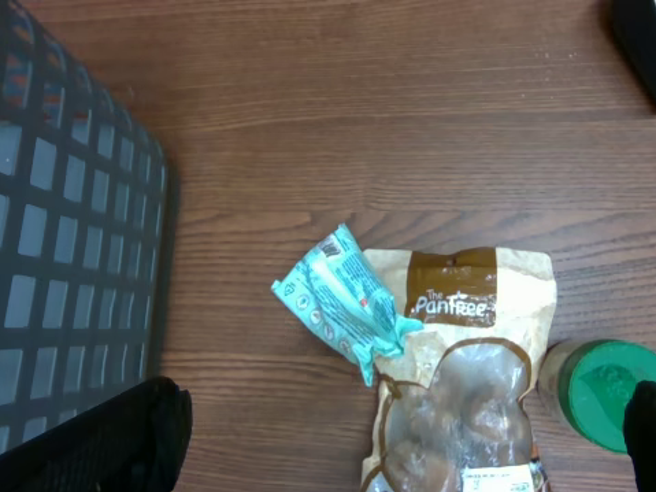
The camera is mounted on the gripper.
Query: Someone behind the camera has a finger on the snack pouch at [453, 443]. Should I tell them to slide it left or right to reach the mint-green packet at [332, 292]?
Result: left
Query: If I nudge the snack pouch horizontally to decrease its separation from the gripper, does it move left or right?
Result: left
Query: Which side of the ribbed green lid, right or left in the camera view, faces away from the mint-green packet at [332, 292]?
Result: right
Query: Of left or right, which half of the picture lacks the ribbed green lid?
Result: left
